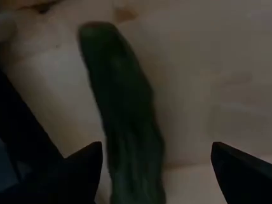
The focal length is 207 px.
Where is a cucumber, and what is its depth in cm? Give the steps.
Location: (127, 128)
Opposite edges: (103, 129), (156, 119)
Apparent size = sqrt((156 - 103)^2 + (129 - 119)^2) = 54 px
Actual size ≈ 2.8 cm
Distance from the camera = focal length * actual size / apparent size = 207 * 2.8 / 54 = 10.7 cm
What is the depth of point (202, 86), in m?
0.101
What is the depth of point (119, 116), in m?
0.101
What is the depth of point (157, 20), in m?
0.087
